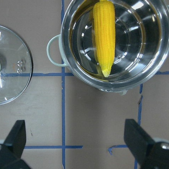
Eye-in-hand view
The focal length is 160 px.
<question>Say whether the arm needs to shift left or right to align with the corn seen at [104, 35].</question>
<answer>right</answer>
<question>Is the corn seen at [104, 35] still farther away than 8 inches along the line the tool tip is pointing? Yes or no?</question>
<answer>yes</answer>
